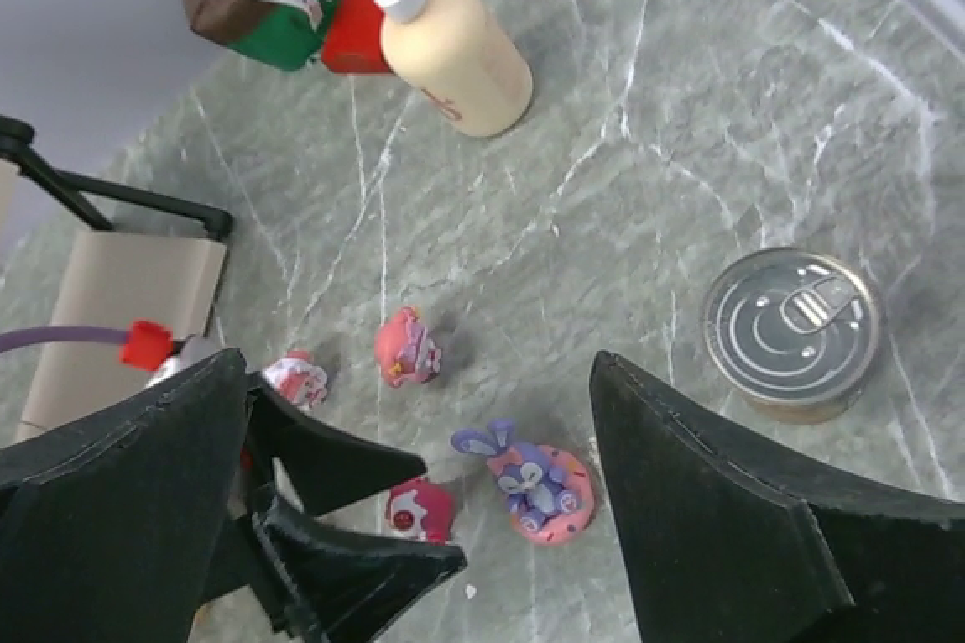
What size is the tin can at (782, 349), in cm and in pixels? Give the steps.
Actual span ≈ 7.4 cm
Edges: (763, 403), (816, 255)
Apparent span = √((816 - 763)² + (403 - 255)²) = 157 px
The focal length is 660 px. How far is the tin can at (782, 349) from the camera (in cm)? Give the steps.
Depth = focal length · actual span / apparent span = 660 · 7.4 / 157 = 31.1 cm
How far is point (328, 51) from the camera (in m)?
0.636
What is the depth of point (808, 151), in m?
0.417
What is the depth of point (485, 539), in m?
0.460
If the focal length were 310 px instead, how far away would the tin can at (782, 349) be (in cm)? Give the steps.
Depth = focal length · actual span / apparent span = 310 · 7.4 / 157 = 14.6 cm
